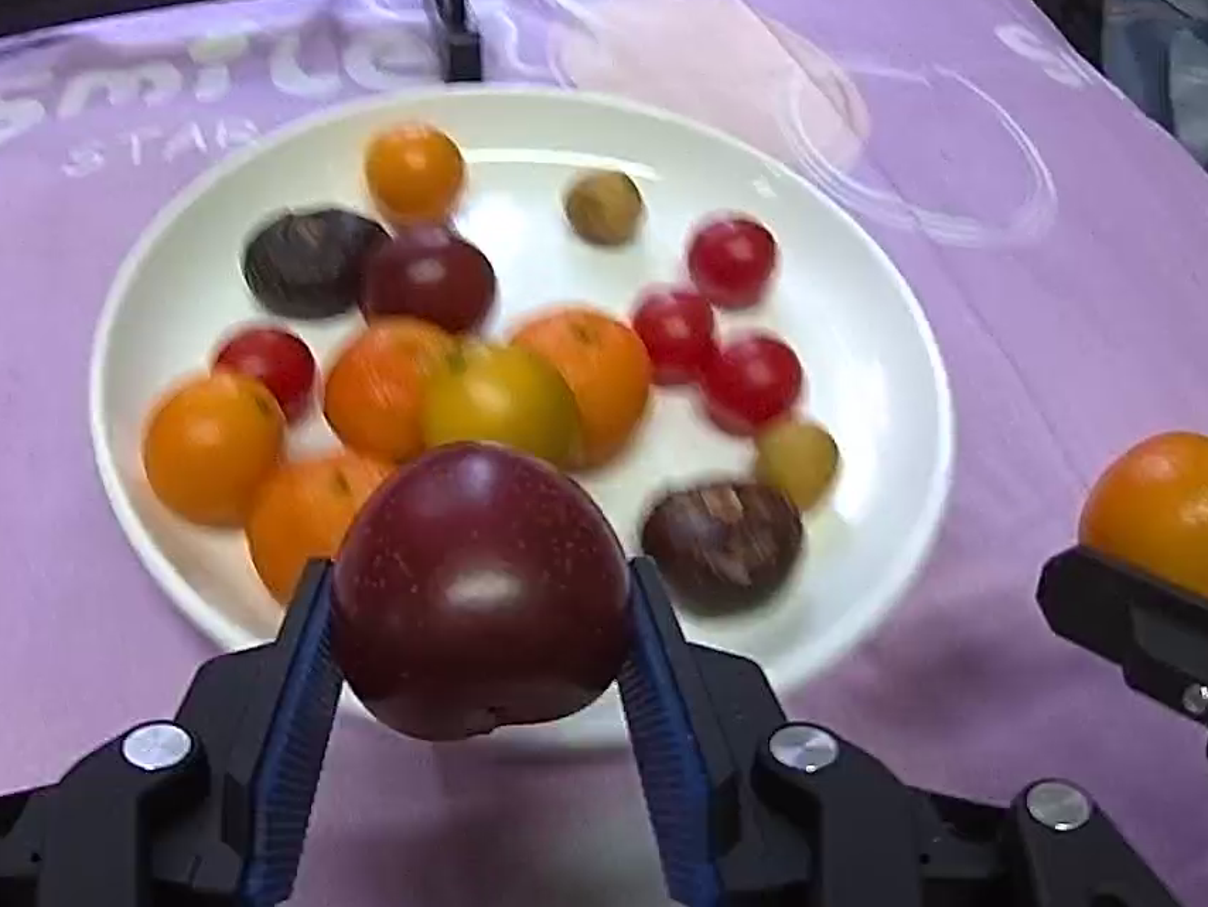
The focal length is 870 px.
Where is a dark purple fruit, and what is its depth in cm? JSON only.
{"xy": [477, 578], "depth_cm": 9.7}
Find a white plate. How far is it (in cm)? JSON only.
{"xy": [839, 303], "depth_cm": 28.4}
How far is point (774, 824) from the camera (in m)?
0.07
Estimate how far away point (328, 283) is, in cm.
26.9
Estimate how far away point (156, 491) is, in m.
0.21
